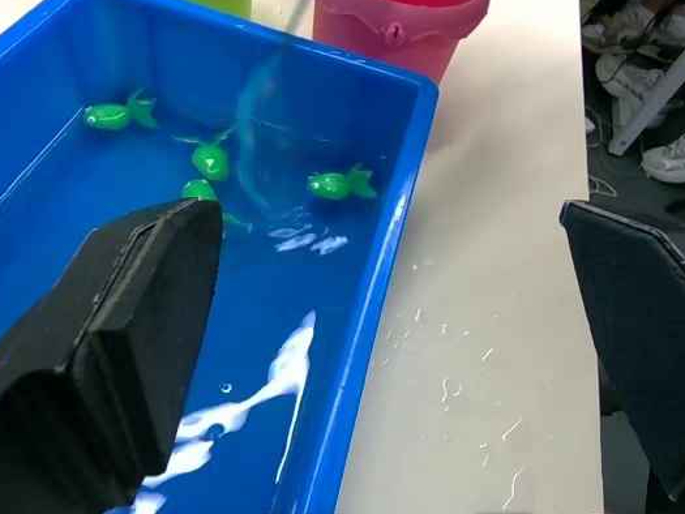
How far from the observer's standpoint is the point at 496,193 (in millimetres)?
337

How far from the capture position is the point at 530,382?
10.44 inches

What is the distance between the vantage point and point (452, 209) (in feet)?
1.04

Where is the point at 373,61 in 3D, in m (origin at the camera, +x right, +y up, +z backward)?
(0.017, 0.103, -0.268)

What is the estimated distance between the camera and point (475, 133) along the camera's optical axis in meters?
0.37

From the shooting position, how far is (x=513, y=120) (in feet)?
1.26

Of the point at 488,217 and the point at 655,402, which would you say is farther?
the point at 488,217

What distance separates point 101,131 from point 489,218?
23.4 cm

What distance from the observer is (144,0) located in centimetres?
26.4

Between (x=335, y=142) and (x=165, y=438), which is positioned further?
(x=335, y=142)

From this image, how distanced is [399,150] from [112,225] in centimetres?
18.3

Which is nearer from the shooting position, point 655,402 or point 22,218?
point 655,402

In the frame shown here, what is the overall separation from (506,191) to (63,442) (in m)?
0.32

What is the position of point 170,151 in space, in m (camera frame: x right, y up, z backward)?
(-0.096, 0.059, -0.289)

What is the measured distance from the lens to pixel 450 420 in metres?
0.25

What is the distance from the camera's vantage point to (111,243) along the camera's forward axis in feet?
0.23

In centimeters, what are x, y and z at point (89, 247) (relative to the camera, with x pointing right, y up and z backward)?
(-3.4, 0.1, -7.0)

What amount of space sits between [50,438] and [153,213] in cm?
3.4

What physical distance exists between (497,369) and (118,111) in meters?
0.25

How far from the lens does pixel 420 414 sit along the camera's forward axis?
0.25 m

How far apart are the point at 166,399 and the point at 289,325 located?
17.1cm
